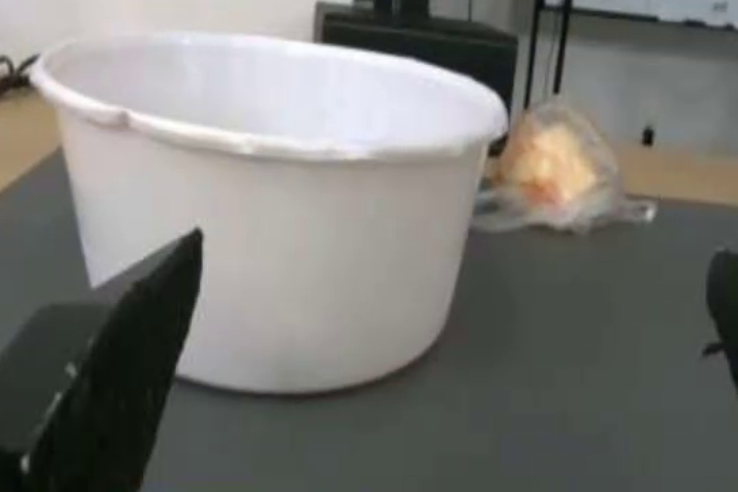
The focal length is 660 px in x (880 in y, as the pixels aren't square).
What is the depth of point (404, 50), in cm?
64.6
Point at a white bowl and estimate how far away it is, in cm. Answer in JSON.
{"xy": [323, 164], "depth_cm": 24.0}
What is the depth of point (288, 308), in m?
0.265
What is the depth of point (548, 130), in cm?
51.5
